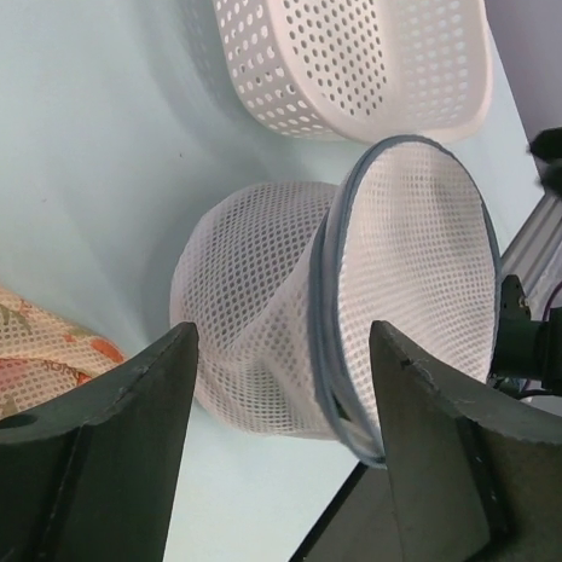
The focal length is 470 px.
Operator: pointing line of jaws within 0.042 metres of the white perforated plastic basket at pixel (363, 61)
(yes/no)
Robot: No.
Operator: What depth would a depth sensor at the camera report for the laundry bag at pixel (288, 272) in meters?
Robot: Around 0.230 metres.
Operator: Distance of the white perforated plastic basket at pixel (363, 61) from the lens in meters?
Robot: Around 0.418 metres.
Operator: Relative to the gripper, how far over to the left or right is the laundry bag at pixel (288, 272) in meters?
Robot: Right: 0.002 metres.
